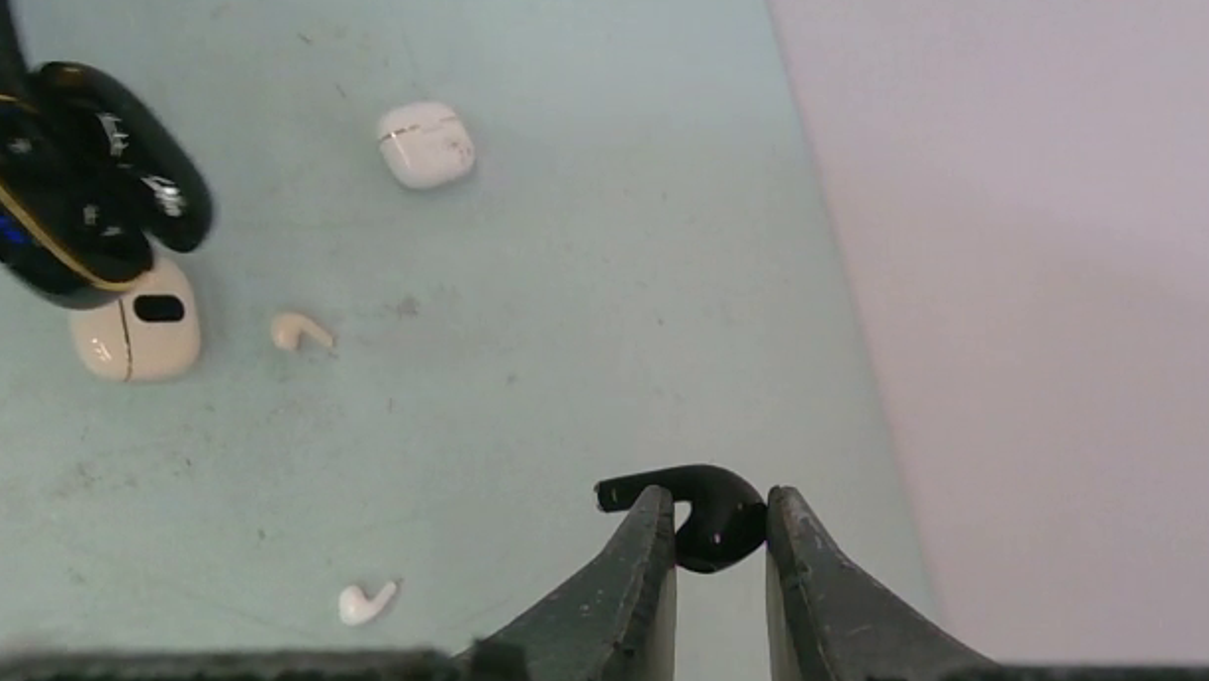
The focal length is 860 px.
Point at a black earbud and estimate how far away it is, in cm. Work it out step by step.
Position in the image: (113, 129)
Endpoints: (106, 167), (159, 123)
Apparent size = √((159 − 106)² + (167 − 123)²) = 69 px
Actual size ≈ 1.8 cm
Depth = focal length × actual size / apparent size = 860 × 1.8 / 69 = 22.4 cm
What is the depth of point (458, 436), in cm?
46.5
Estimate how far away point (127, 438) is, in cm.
35.1
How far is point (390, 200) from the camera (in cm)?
46.5
